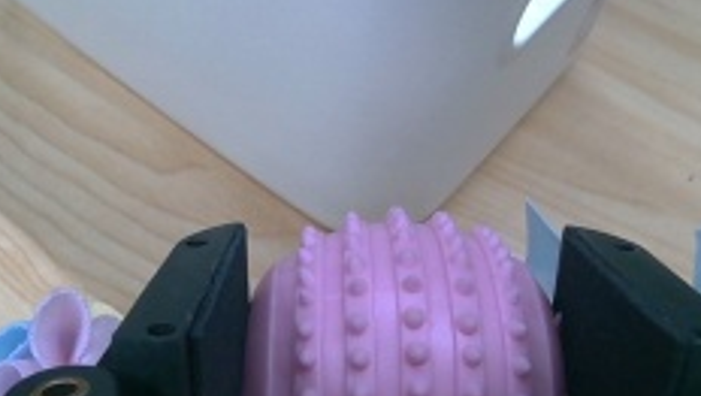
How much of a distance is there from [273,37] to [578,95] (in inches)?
6.97

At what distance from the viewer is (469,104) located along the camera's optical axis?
0.20 metres

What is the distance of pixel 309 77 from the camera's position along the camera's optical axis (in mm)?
177

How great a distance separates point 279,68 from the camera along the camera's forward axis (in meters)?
0.18

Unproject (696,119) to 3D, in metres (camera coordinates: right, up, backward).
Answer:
(0.155, 0.035, -0.297)

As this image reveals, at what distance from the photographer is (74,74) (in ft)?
0.97

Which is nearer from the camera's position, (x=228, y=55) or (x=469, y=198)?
(x=228, y=55)

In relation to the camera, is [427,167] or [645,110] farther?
[645,110]

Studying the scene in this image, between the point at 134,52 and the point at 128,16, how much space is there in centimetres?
2.2

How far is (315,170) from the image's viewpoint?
0.712 feet

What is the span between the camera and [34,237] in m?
0.25

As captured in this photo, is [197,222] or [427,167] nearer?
[427,167]

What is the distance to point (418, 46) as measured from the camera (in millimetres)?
158

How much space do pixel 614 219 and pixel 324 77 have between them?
15.2cm

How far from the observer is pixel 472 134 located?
22.1 cm

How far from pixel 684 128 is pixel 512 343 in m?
0.25

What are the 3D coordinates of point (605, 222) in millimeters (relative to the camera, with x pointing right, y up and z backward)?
(103, -10, -265)

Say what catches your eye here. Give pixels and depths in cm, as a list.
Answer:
- bin wall (315, 28): 16.1 cm
- pink studded ball (406, 385): 7.7 cm
